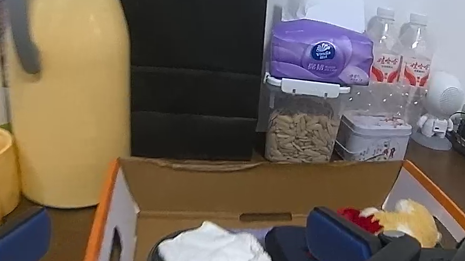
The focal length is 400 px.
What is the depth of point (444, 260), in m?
0.077
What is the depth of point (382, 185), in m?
0.419
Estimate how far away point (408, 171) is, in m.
0.398
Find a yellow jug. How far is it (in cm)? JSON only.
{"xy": [67, 39], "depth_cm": 37.1}
